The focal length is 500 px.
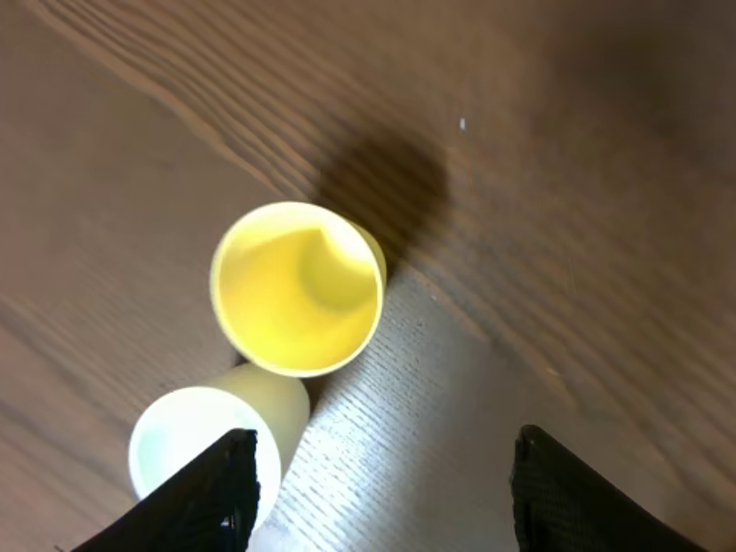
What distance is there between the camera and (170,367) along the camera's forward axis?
0.33 metres

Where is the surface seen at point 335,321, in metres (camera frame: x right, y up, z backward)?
(-0.019, -0.026, -0.284)

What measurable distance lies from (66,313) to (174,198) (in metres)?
0.11

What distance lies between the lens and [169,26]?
0.30m

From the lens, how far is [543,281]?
0.28m

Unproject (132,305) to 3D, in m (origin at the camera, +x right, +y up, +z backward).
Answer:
(-0.156, -0.020, -0.331)

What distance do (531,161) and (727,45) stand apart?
0.366 feet

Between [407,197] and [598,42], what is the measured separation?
0.13 meters

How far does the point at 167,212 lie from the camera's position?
12.54 inches

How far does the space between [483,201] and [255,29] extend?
0.555 feet

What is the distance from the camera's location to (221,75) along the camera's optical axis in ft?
0.99

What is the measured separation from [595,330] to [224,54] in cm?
27.2

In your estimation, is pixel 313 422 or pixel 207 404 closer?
pixel 207 404

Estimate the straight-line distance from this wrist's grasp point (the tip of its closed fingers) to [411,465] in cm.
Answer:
23.1

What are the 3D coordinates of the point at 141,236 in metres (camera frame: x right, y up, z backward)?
(-0.147, 0.025, -0.324)

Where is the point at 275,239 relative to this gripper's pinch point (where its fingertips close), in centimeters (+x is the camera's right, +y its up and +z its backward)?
(-4.8, 5.3, -16.6)

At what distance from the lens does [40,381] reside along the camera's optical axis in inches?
13.81

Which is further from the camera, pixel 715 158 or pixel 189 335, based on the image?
pixel 189 335

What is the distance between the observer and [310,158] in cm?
29.8

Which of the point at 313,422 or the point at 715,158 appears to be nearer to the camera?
the point at 715,158

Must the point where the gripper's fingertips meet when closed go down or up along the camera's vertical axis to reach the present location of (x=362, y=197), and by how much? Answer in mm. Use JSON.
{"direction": "up", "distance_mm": 81}

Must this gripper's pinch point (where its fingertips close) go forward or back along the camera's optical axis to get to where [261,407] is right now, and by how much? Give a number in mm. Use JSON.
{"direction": "forward", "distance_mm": 142}

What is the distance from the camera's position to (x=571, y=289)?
0.28 metres

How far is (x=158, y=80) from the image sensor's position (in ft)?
1.02

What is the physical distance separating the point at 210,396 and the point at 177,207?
13.6 centimetres
